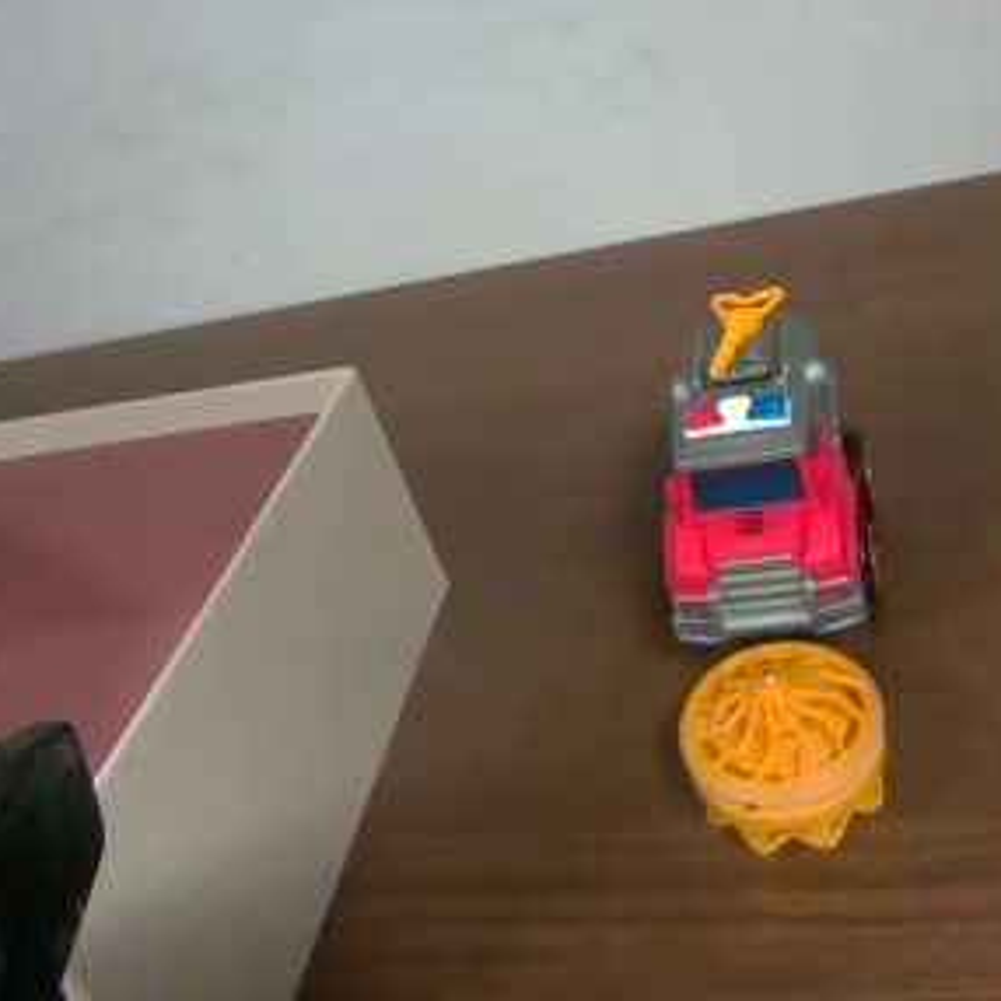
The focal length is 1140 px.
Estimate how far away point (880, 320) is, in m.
0.499
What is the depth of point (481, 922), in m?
0.286
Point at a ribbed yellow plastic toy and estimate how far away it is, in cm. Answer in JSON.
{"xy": [785, 708], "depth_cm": 28.4}
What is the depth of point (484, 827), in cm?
31.2
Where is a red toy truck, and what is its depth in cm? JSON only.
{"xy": [771, 509], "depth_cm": 32.5}
